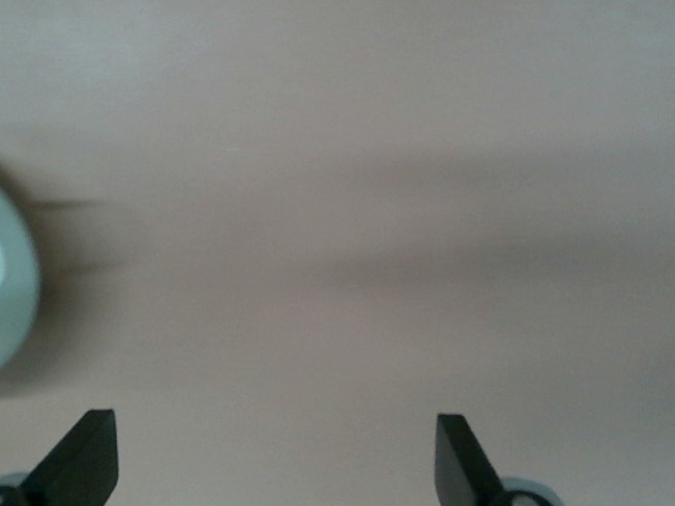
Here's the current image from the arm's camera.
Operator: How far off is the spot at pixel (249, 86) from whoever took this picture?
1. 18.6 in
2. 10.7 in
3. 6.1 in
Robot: 1.
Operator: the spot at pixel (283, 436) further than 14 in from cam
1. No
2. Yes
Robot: 2.
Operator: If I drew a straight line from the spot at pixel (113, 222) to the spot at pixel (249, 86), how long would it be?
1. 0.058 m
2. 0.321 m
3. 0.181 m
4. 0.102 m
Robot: 3.
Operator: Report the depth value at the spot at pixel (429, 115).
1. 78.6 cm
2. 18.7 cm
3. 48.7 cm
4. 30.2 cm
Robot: 3.
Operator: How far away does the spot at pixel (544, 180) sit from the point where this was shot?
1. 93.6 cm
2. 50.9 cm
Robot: 2.
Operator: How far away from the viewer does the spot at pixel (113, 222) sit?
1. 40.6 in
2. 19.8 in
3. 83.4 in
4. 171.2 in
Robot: 2.
